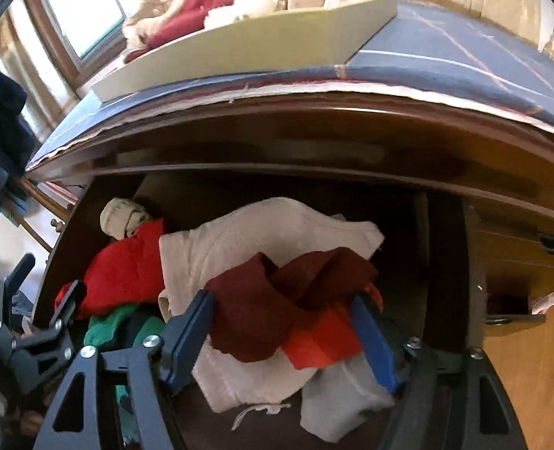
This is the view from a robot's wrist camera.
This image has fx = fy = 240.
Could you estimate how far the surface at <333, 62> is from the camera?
0.081 m

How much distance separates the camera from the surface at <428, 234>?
0.196 m

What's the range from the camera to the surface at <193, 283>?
0.145 m

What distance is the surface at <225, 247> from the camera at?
0.155 m

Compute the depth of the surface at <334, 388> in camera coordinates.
0.120 m

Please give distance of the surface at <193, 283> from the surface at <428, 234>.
0.209 m

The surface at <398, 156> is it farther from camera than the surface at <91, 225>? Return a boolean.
False

